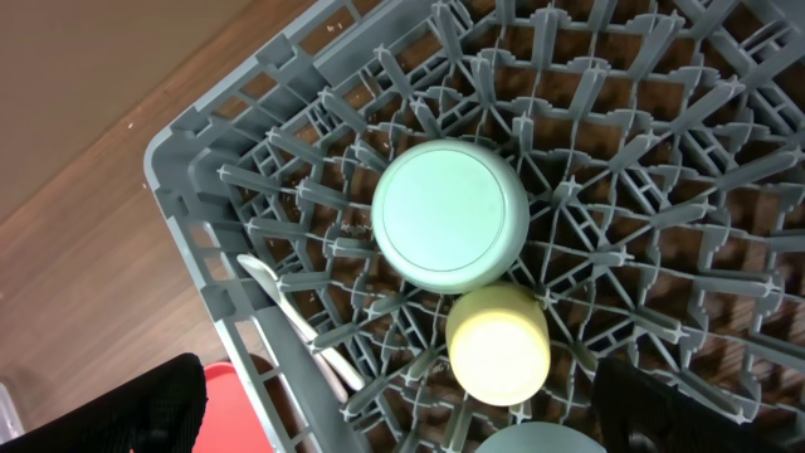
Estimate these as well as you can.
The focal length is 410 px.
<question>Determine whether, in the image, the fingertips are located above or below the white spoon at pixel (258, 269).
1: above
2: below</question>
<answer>2: below</answer>
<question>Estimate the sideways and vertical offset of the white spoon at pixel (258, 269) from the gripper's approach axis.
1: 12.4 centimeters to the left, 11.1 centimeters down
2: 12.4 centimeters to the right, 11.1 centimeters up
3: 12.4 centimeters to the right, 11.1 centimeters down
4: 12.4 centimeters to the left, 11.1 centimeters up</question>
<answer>1: 12.4 centimeters to the left, 11.1 centimeters down</answer>
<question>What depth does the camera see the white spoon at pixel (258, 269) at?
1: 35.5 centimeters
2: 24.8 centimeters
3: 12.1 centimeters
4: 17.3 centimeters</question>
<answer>1: 35.5 centimeters</answer>
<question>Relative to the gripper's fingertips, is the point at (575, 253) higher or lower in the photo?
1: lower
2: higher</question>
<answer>2: higher</answer>
